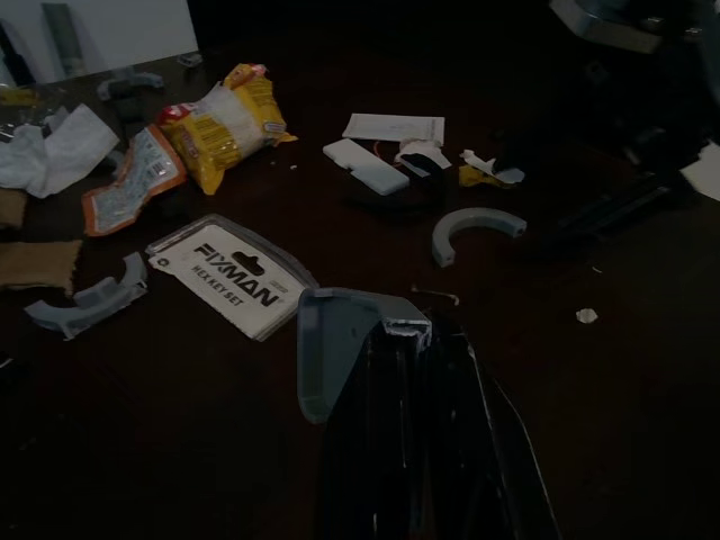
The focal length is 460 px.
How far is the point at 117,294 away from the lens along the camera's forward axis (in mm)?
257

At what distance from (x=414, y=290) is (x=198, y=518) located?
155mm

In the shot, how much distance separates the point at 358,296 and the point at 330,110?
1.217 ft

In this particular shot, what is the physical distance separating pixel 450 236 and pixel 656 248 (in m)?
0.132

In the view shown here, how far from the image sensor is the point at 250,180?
359mm

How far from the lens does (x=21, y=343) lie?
0.787 ft

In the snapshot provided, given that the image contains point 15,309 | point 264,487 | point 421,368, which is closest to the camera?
point 421,368

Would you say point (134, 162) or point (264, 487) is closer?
point (264, 487)

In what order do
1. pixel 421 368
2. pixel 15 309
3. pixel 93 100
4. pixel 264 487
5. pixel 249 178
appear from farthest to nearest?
1. pixel 93 100
2. pixel 249 178
3. pixel 15 309
4. pixel 264 487
5. pixel 421 368

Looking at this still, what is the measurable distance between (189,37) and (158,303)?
1.765 ft

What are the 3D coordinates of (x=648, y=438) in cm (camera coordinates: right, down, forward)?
(12.3, 7.5, 19.8)

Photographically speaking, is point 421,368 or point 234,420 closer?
point 421,368

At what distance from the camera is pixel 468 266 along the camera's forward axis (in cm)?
28.1

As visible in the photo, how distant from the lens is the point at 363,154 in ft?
1.237

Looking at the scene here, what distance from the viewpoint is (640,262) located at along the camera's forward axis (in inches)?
11.09

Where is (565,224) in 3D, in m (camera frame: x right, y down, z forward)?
(0.111, -0.024, 0.256)

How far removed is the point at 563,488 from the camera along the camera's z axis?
0.181 metres

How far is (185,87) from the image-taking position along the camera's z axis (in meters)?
0.506

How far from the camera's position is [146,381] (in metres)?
0.222

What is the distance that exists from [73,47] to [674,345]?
0.733m

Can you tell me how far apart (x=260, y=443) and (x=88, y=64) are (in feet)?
2.135

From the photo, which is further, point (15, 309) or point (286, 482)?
point (15, 309)

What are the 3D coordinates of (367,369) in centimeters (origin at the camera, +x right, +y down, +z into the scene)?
(0.0, 1.8, 8.0)
